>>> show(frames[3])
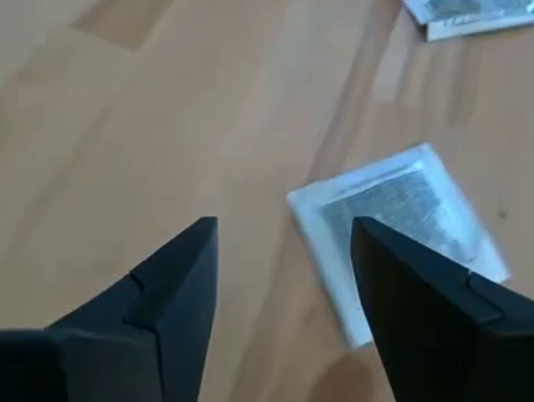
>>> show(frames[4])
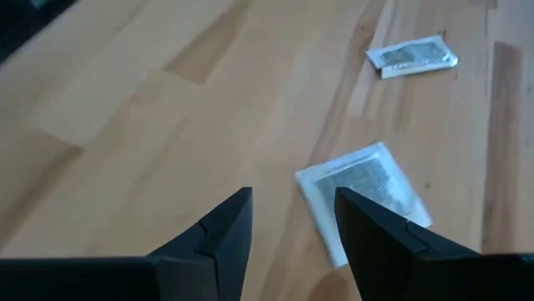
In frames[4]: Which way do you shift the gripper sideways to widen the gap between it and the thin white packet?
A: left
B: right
A
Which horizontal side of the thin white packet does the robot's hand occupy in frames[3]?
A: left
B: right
A
